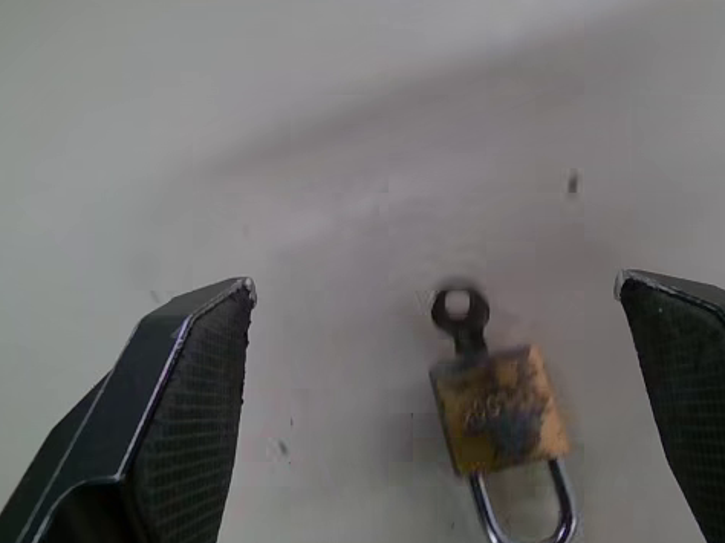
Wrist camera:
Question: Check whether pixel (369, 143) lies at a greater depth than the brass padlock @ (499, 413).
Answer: Yes.

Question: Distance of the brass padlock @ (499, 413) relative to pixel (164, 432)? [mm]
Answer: 72 mm

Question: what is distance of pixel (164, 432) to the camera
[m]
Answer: It's about 0.066 m away.

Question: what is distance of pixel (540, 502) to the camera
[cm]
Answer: About 11.8 cm.

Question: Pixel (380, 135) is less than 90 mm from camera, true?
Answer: No.

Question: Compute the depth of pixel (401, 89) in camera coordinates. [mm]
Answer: The depth is 159 mm.

